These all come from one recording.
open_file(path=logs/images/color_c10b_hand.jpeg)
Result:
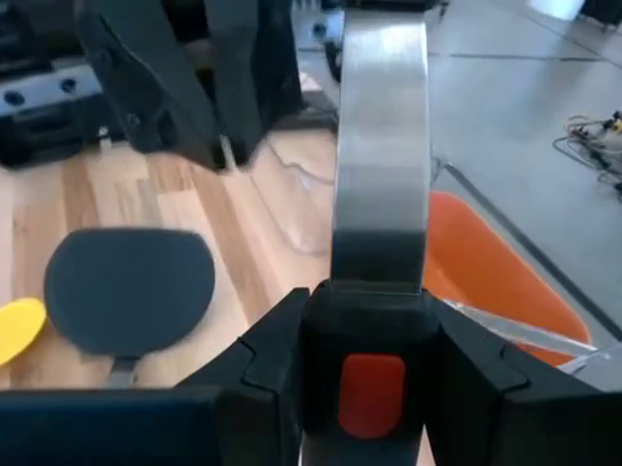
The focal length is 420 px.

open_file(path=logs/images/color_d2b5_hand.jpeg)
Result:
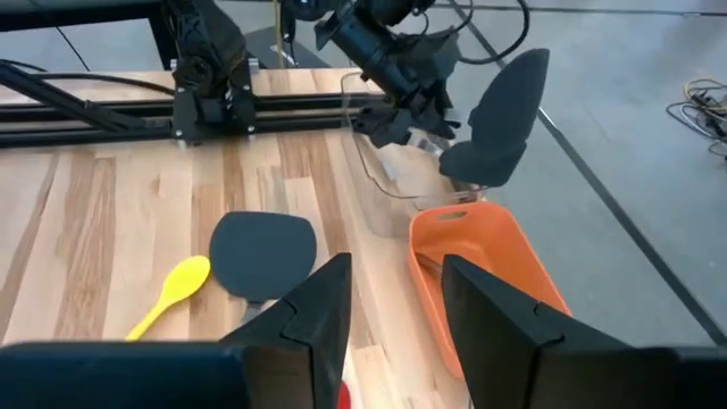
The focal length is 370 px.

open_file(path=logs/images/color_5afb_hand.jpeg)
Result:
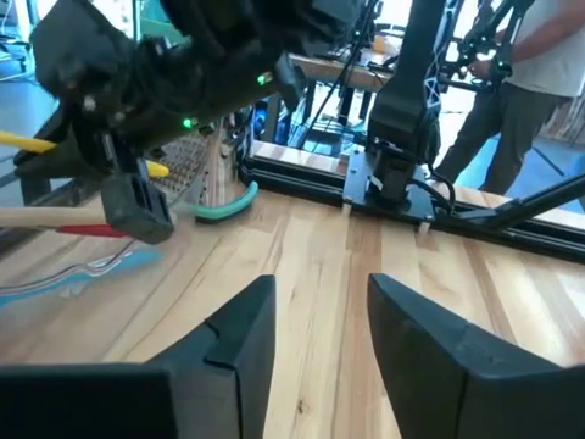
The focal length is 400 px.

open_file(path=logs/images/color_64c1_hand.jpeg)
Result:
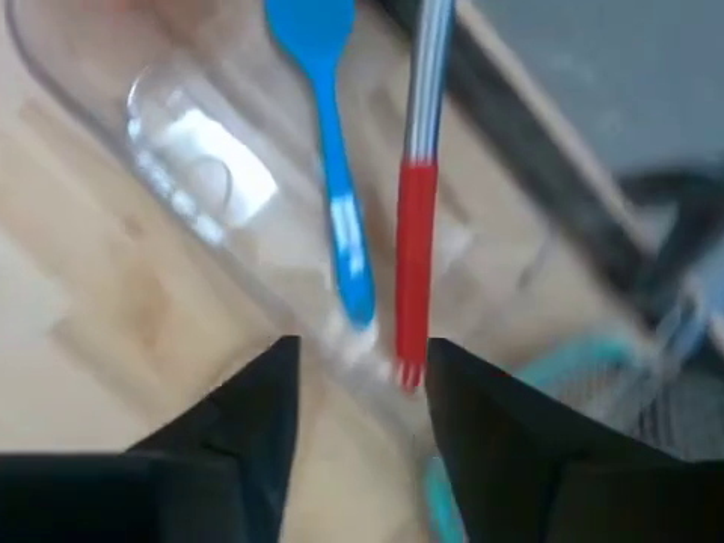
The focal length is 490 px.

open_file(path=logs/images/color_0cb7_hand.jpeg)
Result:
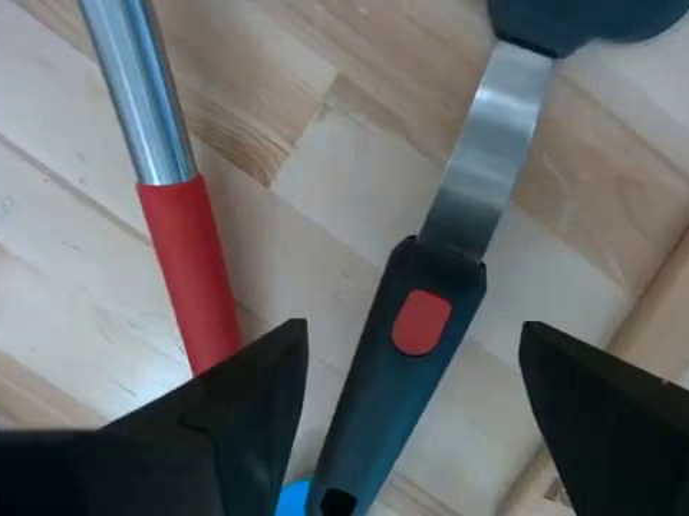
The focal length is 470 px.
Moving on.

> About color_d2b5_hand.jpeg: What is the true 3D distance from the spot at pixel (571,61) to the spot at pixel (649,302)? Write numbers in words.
six feet
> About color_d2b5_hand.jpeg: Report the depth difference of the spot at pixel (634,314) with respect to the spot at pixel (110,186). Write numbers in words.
three feet
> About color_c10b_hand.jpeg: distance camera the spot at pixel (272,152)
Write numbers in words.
two feet
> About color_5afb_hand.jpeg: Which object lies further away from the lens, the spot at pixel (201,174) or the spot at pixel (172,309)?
the spot at pixel (201,174)
